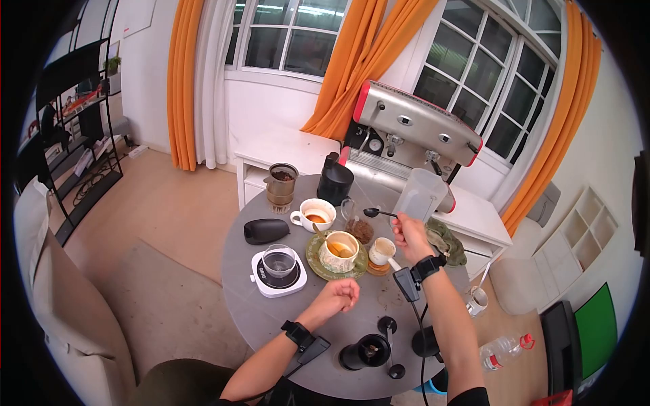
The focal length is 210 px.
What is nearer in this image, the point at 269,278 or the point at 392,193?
the point at 269,278

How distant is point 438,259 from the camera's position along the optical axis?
333mm

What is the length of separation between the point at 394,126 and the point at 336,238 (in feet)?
1.879

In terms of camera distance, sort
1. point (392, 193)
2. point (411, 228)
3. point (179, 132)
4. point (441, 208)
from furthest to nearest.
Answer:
1. point (179, 132)
2. point (441, 208)
3. point (392, 193)
4. point (411, 228)

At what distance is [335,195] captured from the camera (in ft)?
2.321

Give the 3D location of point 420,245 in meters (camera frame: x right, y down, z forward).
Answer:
(0.167, 0.079, 0.365)

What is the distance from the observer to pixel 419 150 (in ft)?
3.351

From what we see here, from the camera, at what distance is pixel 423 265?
1.125ft

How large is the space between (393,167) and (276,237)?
2.373 ft

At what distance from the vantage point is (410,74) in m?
1.094

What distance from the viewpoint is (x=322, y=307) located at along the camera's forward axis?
1.130ft

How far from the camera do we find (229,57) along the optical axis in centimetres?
115.0

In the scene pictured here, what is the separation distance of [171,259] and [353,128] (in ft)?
4.279

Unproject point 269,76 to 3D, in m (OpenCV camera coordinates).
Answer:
(-0.458, -0.932, 1.262)

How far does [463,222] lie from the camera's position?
108.9 cm

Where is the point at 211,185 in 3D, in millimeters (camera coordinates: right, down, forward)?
(-1037, -159, 1571)

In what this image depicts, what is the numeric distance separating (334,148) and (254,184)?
0.527 meters

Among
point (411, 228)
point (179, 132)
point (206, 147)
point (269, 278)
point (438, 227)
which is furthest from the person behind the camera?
point (206, 147)

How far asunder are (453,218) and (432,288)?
91.2cm

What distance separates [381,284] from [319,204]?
293mm

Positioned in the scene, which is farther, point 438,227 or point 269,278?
point 438,227

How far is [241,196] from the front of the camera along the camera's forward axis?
1.181 meters

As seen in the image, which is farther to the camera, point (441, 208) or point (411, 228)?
point (441, 208)
